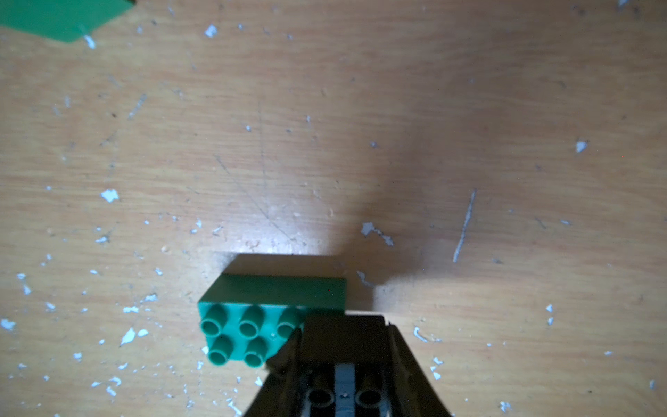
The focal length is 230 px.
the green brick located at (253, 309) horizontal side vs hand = Left
